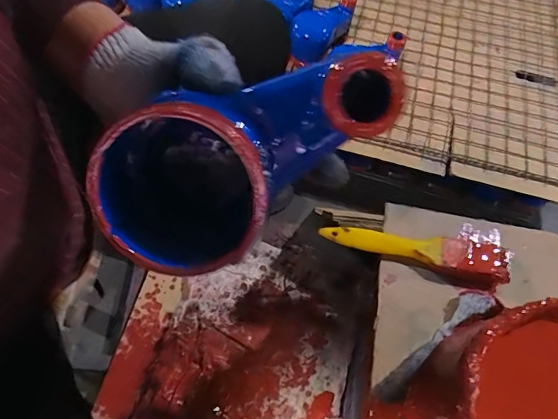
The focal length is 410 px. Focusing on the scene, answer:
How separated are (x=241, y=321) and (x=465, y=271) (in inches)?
13.87

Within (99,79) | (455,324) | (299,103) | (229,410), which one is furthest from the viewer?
(229,410)

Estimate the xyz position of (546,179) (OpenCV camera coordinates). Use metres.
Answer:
(0.480, -0.053, 0.730)

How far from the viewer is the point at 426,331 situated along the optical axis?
0.37m

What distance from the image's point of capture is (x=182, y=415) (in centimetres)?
56.1

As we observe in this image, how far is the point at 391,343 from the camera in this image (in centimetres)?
36.2

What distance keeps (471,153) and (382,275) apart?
1.529 ft

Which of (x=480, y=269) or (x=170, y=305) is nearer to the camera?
(x=480, y=269)

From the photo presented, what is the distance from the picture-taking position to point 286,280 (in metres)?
0.66

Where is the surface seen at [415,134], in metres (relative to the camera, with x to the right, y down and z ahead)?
(0.256, -0.141, 0.765)

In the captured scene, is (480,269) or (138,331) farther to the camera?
(138,331)

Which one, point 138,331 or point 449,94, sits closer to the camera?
point 138,331

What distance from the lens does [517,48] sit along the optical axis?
0.90m

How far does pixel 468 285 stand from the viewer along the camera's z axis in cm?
38.1

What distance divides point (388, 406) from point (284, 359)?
0.931ft

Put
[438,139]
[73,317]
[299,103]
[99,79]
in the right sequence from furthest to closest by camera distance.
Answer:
[438,139] → [73,317] → [99,79] → [299,103]

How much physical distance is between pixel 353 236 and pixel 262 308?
0.29 meters

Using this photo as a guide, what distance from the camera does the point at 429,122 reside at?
2.547ft

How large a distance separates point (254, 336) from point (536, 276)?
0.38 metres

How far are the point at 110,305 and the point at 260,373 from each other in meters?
0.29

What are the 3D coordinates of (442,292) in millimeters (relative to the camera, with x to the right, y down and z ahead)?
(154, 78, 383)

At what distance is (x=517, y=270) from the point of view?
40.5 cm

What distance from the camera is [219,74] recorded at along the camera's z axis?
19.0cm
